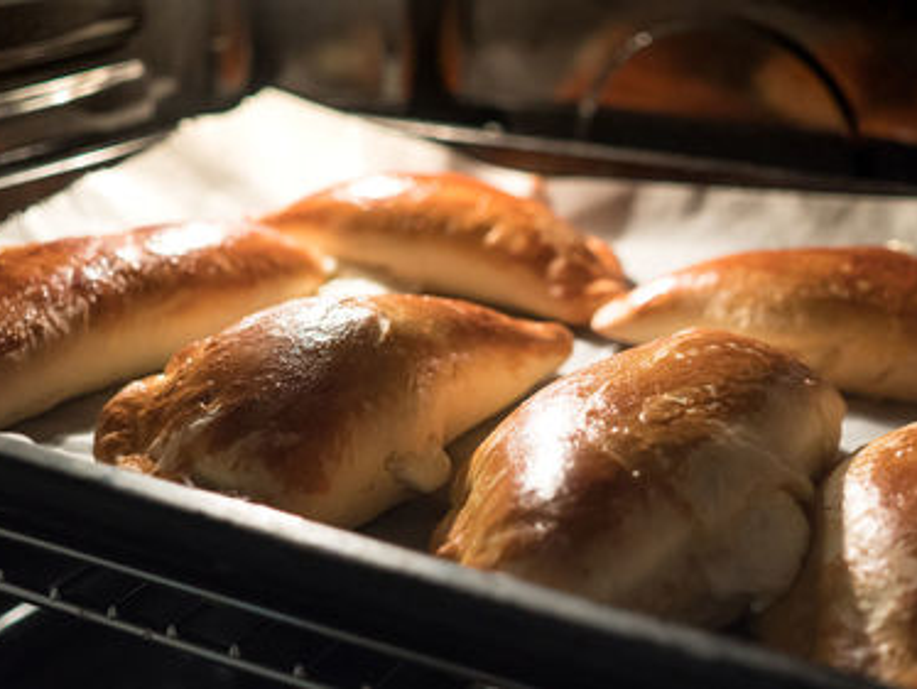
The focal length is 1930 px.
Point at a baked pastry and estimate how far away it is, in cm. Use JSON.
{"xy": [329, 403], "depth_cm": 52.9}
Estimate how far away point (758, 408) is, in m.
0.517
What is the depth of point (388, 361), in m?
0.552
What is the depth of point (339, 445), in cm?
52.3
